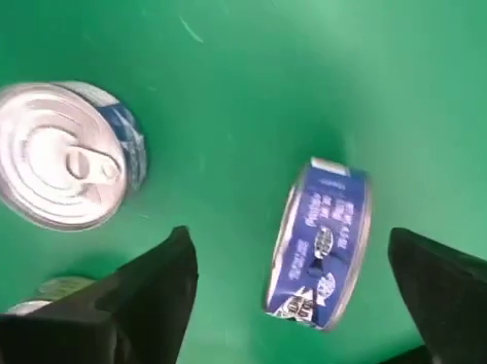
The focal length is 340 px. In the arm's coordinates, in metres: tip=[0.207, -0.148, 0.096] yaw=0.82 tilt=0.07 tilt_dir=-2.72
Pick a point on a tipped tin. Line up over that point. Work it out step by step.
Tipped tin: pixel (317, 244)
Spot straight below the gripper: (300, 229)
Error right in the picture ≈ 0.006 m
Error up in the picture ≈ -0.005 m
Picture right, in the arm's axes = (cos(yaw), sin(yaw)) = (cos(0.82), sin(0.82)) = (0.682, 0.731)
Picture up, in the arm's axes = (-sin(yaw), cos(yaw)) = (-0.731, 0.682)
Move = error right × picture right + error up × picture up = 0.006 × (0.682, 0.731) + (-0.005) × (-0.731, 0.682) = (0.008, 0.001) m
Goal = tip + move = (0.207, -0.148) + (0.008, 0.001) = (0.215, -0.147) m
Distance to move = √(0.008² + 0.001²) = 0.008 m
Lined up before the move (within 0.02 m)? 0.008 < 0.02, so yes
